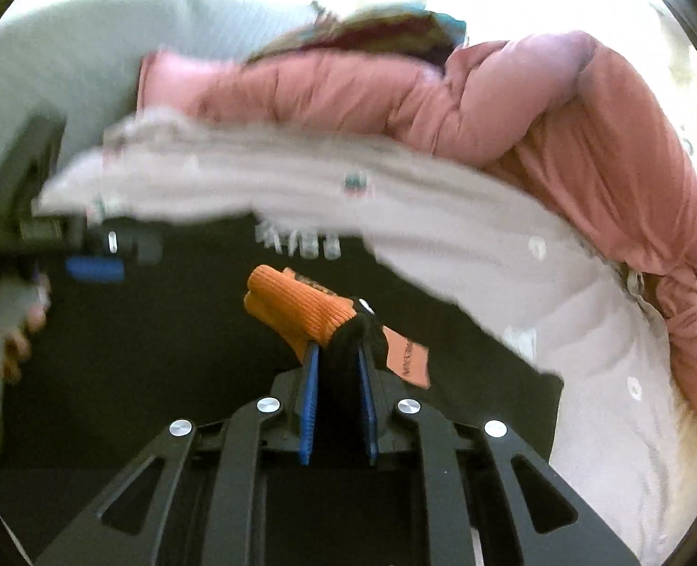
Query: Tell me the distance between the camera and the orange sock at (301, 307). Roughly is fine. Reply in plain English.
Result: Looks like 13cm.
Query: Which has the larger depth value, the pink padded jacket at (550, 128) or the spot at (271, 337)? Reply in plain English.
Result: The pink padded jacket at (550, 128) is the more distant one.
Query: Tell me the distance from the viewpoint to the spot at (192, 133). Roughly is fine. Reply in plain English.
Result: The camera is 50cm from the spot at (192, 133).
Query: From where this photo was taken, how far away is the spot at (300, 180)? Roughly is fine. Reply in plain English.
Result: Approximately 40cm.
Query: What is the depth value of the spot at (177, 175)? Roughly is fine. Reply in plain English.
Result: Roughly 40cm.
